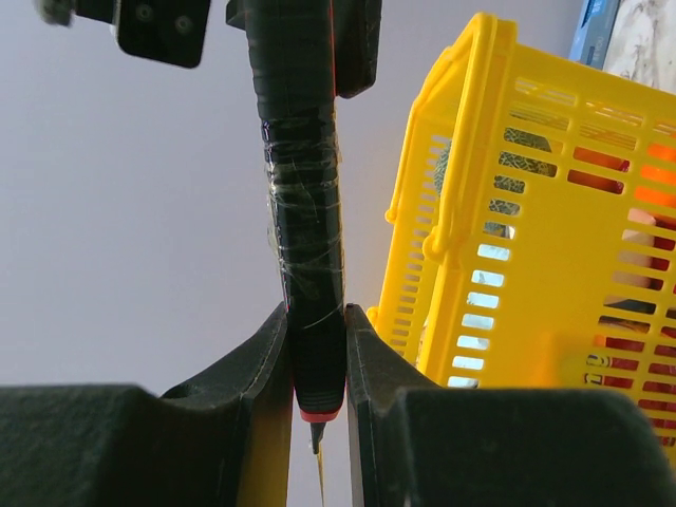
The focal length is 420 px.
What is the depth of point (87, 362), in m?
0.60
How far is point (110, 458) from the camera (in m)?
0.03
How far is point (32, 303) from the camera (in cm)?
58.4
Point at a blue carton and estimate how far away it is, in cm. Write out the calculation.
Location: (589, 41)
Edge pixels: (578, 26), (610, 35)
Size in pixels = sqrt((610 - 578)^2 + (35 - 26)^2) = 33 px
Actual size ≈ 4.4 cm
Depth = focal length * actual size / size in pixels = 420 * 4.4 / 33 = 56.0 cm
